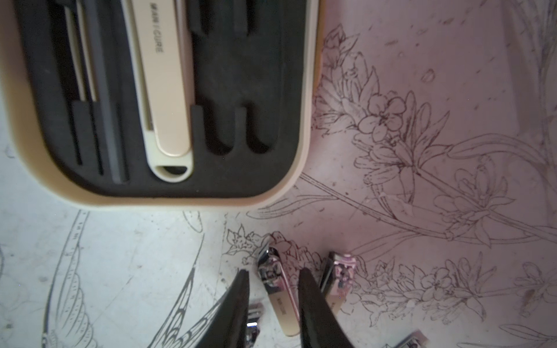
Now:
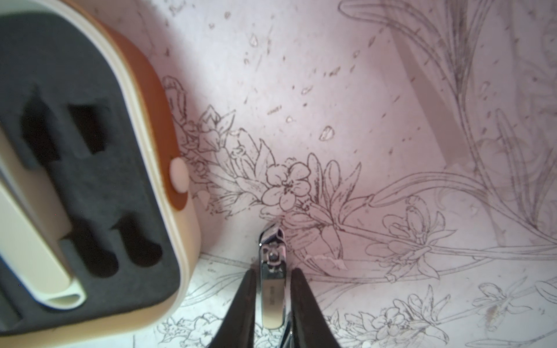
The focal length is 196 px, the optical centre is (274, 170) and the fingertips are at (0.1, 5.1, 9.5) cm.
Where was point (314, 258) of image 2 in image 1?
[387, 197]
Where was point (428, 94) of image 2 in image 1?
[517, 61]
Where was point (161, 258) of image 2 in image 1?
[273, 148]
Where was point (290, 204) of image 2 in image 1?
[381, 136]
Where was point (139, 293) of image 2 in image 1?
[243, 180]
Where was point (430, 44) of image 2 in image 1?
[528, 17]
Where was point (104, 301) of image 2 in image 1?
[208, 180]
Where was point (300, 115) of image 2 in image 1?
[411, 53]
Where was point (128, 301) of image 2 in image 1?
[230, 186]
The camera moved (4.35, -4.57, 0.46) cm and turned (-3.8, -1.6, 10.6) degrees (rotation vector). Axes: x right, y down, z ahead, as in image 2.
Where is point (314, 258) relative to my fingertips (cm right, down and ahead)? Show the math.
Match in image 1: (387, 197)
Lens distortion: small
Without the rotation = (387, 197) rotated by (3.8, 1.6, -10.6) degrees = (396, 162)
Parallax in y = 162 - 258 = -96 px
Pixels from centre = 162 - 170 = -8 px
Depth = (focal length * move down - pixels from centre * move ahead) / parallax = (196 * (-4.57) - (-8) * 0.46) / (-96) = (-895.72 - (-3.68)) / (-96) = -892.04 / (-96) = 9.3 cm
Right of the camera ≈ 1.9 cm
Down from the camera ≈ 3.9 cm
From the fingertips = (right, down, depth) - fingertips = (1.9, 3.9, 9.3) - (0.1, 5.1, 9.5) = (1.8, -1.2, -0.2) cm
Would closing now pinch that exact spot? maybe
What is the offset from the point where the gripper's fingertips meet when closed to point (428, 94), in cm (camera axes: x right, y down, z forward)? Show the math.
Match in image 1: (517, 61)
Lens distortion: small
Without the rotation = (517, 61) rotated by (3.8, 1.6, -10.6) degrees = (516, -9)
Parallax in y = -9 - 94 = -103 px
Pixels from centre = -9 - 170 = -179 px
Depth = (focal length * move down - pixels from centre * move ahead) / parallax = (196 * (-4.57) - (-179) * 0.46) / (-103) = (-895.72 - (-82.34)) / (-103) = -813.38 / (-103) = 7.9 cm
Right of the camera ≈ 6.2 cm
Down from the camera ≈ -2.9 cm
From the fingertips = (right, down, depth) - fingertips = (6.2, -2.9, 7.9) - (0.1, 5.1, 9.5) = (6.1, -8.0, -1.6) cm
Would closing now pinch that exact spot? no
